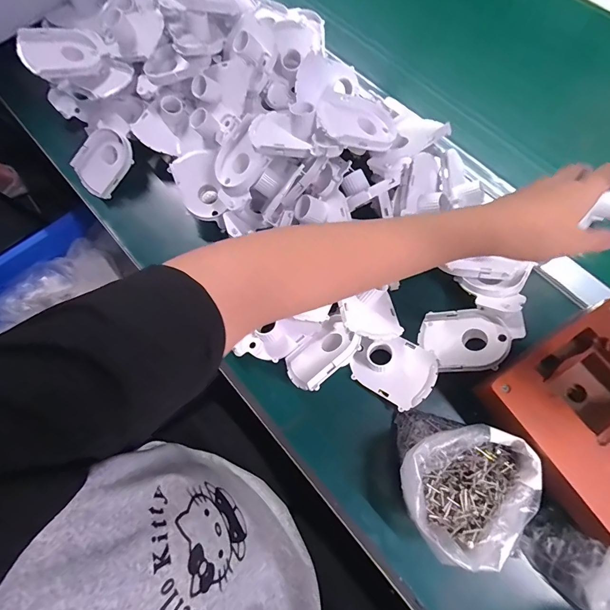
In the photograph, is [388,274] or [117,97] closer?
[388,274]

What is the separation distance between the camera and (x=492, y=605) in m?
0.326

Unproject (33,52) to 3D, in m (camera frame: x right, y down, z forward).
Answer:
(-0.319, -0.297, 0.417)

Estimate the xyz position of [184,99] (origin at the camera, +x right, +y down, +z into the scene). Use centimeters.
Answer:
(-16.1, -27.6, 47.5)

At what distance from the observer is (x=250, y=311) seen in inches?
9.88

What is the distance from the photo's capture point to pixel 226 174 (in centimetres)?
40.8

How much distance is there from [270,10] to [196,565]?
1.992 feet

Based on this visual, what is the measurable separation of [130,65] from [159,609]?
1.840 ft

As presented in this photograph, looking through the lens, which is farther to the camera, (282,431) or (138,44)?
(138,44)

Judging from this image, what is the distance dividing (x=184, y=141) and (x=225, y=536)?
44.4 centimetres

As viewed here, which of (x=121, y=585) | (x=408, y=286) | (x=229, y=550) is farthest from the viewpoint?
(x=408, y=286)

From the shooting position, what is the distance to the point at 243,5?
1.524 feet

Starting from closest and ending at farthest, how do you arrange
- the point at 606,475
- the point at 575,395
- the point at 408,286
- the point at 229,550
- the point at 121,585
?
the point at 121,585, the point at 229,550, the point at 606,475, the point at 575,395, the point at 408,286

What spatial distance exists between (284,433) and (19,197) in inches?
45.80

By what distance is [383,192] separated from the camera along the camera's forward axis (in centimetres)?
37.2

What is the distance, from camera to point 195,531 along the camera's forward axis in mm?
220

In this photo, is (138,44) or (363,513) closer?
(363,513)

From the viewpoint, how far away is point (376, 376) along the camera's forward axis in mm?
375

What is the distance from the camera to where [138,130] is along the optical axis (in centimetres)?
45.7

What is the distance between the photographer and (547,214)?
26.0cm

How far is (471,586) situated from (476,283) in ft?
0.952

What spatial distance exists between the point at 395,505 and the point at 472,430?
106 millimetres

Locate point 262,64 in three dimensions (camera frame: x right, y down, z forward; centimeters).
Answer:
(-5.2, -29.4, 43.3)
